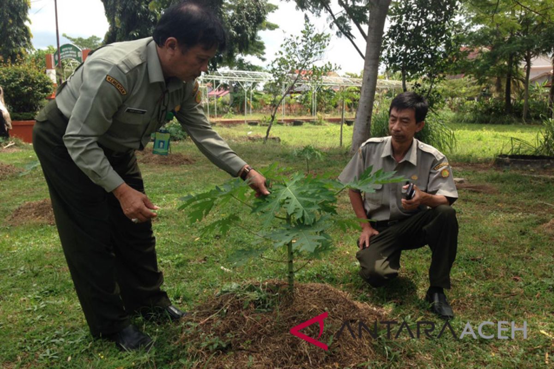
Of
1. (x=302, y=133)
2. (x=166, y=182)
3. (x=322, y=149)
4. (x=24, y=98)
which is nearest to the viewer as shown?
(x=166, y=182)

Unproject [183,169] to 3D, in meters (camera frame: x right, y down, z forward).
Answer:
(-1.89, -0.31, 8.49)

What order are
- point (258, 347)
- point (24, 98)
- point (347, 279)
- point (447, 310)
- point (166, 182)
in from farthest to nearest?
point (24, 98) > point (166, 182) > point (347, 279) > point (447, 310) > point (258, 347)

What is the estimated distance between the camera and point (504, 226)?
14.4 ft

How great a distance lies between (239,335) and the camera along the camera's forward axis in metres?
2.19

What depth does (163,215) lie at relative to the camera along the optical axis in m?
5.04

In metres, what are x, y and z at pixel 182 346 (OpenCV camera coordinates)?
(-0.51, 0.88, 2.27)

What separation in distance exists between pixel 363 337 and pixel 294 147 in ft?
31.2

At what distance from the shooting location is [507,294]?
295 cm

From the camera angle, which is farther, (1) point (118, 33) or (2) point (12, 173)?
(1) point (118, 33)

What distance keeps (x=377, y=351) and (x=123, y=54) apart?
201cm

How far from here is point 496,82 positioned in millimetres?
26094

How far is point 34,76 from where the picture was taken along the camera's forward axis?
43.4 feet

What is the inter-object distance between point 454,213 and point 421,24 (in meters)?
7.67

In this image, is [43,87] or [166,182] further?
[43,87]

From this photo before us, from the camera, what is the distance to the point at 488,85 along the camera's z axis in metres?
26.9

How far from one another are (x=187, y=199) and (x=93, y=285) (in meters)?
0.78

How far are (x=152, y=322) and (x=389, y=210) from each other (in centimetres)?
180

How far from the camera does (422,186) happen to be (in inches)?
119

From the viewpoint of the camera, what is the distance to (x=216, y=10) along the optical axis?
9.84m

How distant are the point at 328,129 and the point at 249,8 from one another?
7226mm

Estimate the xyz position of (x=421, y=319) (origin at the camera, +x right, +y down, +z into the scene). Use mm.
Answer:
(910, 852, 2639)

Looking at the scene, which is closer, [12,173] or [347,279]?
[347,279]
